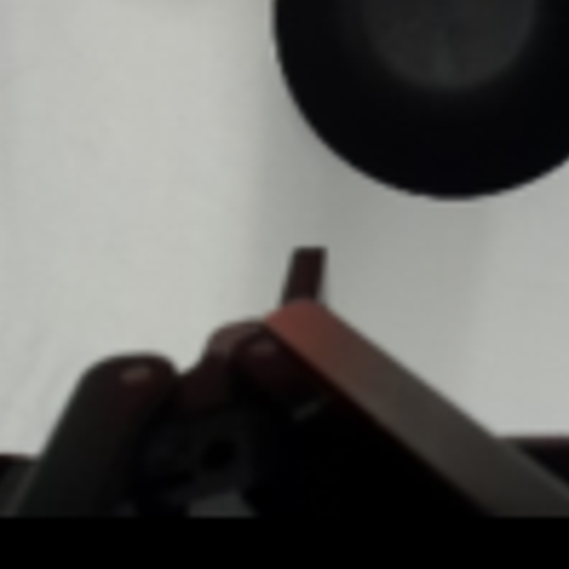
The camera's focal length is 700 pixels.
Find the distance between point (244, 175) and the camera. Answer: 41.9 cm
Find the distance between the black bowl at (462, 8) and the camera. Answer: 35.1 cm
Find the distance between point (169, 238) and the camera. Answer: 44.6 cm
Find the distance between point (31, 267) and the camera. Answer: 46.8 cm
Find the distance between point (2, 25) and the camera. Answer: 39.2 cm
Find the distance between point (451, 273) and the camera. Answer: 43.5 cm
